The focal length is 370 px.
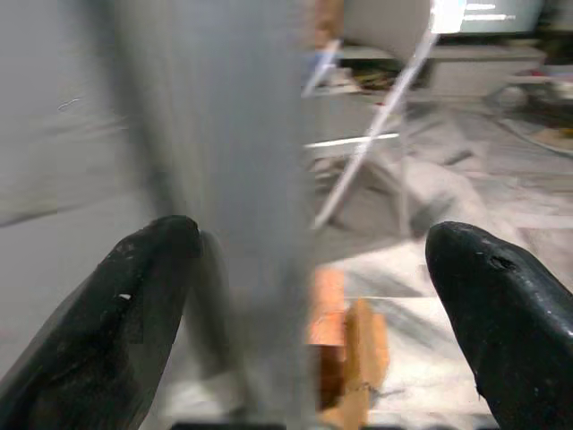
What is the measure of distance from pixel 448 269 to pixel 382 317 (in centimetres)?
91.7

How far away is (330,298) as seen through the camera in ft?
2.622

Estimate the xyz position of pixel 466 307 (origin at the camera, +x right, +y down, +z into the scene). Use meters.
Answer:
(0.040, 0.021, 0.082)

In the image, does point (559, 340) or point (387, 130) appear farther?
point (387, 130)

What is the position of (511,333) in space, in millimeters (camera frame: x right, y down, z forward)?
(42, 23, 68)

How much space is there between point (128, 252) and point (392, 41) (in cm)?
102.0

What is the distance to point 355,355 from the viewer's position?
820mm

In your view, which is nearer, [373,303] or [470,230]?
[470,230]

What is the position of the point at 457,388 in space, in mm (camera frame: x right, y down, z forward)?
(381, 398, 827)

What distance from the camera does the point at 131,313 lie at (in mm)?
65

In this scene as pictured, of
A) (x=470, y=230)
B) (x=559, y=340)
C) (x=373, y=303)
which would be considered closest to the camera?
(x=559, y=340)

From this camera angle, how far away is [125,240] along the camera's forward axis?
79 millimetres

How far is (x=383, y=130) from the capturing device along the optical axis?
91.9 centimetres

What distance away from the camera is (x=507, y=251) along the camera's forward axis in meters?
0.075

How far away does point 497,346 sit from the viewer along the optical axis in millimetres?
72

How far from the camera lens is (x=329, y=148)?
3.001 feet

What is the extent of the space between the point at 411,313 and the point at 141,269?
990 millimetres

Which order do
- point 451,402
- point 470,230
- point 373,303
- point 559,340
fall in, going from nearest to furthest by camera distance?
point 559,340
point 470,230
point 451,402
point 373,303

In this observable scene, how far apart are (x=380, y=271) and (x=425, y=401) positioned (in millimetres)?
359

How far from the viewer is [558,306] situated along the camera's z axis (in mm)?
62

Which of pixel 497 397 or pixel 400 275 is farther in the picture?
pixel 400 275

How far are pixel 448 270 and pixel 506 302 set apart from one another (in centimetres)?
2.4

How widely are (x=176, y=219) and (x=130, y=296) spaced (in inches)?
1.15
